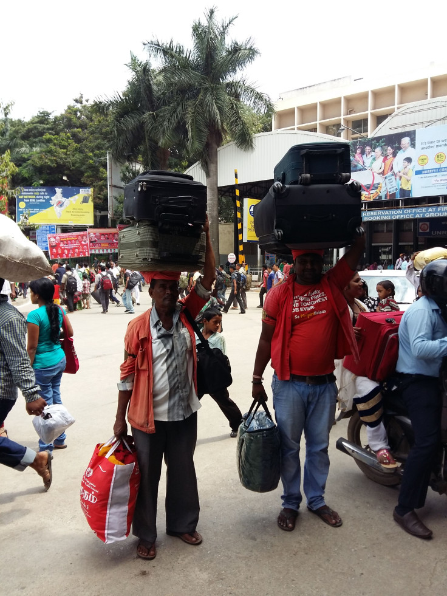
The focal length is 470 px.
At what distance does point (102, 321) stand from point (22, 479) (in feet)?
34.1

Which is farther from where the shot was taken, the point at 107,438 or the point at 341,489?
the point at 107,438

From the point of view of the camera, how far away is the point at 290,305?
3.08m

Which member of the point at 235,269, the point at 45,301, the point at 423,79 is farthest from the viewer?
the point at 423,79

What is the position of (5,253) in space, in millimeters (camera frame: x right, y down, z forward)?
(-1386, -282, 2998)

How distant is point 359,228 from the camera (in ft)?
9.27

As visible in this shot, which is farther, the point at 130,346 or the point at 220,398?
the point at 220,398

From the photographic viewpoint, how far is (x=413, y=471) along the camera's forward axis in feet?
9.89

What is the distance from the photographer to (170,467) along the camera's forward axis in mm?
3016

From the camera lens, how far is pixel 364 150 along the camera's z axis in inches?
781

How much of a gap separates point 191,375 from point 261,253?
26395 millimetres

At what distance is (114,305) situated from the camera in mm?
19656

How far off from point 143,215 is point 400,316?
219cm

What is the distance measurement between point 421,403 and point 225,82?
24.5m

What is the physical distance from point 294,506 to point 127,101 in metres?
27.1

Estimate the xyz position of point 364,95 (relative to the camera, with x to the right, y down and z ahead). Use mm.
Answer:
(11054, -15879, 36875)

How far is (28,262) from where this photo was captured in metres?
3.11

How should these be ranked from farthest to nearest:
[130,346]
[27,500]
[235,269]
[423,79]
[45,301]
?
[423,79], [235,269], [45,301], [27,500], [130,346]

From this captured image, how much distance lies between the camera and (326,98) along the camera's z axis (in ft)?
127

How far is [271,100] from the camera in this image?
2492cm

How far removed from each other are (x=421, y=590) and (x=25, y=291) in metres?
25.2

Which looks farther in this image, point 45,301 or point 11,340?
point 45,301

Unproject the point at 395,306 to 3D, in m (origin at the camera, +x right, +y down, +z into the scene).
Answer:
(1.91, 0.09, 5.23)
